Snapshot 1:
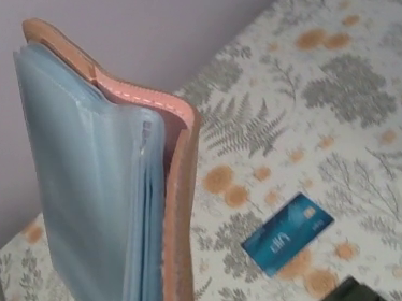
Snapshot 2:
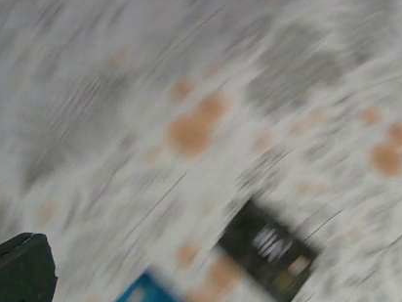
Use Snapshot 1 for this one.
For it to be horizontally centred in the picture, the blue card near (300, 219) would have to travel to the left.
